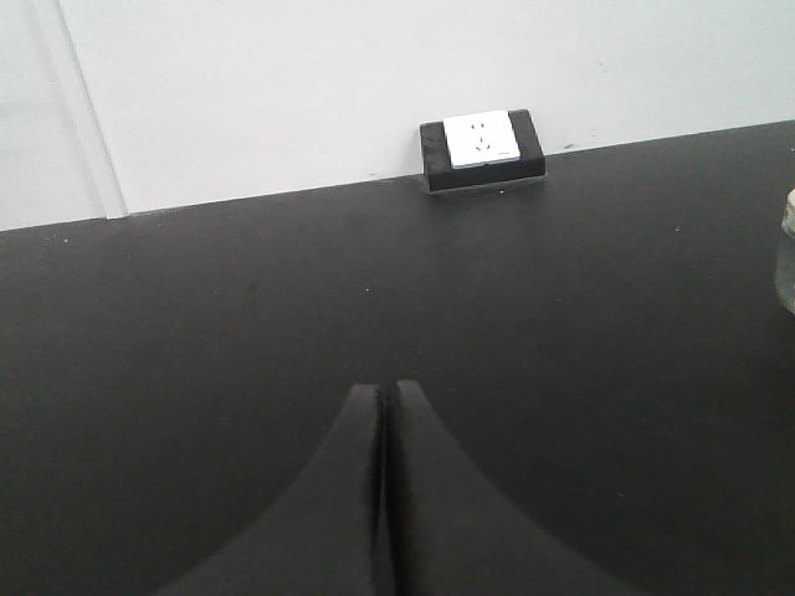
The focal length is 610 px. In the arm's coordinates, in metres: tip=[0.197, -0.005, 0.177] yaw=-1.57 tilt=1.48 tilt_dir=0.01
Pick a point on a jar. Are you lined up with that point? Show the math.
Jar: pixel (785, 255)
Spot straight below the gripper: below the picture
Gap right in the picture ~ 0.255 m
Gap up in the picture ~ 0.272 m
Picture right, in the arm's axes = (cos(yaw), sin(yaw)) = (cos(-1.57), sin(-1.57)) = (0.001, -1.000)
Picture up, in the arm's axes = (-sin(yaw), cos(yaw)) = (1.000, 0.001)
Move = gap right * picture right + gap up * picture up = 0.255 * (0.001, -1.000) + 0.272 * (1.000, 0.001) = (0.272, -0.255) m
Goal = tip + move = (0.197, -0.005) + (0.272, -0.255) = (0.469, -0.260) m
Distance to move = sqrt(0.272**2 + (-0.255)**2) = 0.373 m
Lined up (within 0.02 m)? 0.373 >= 0.02, so no
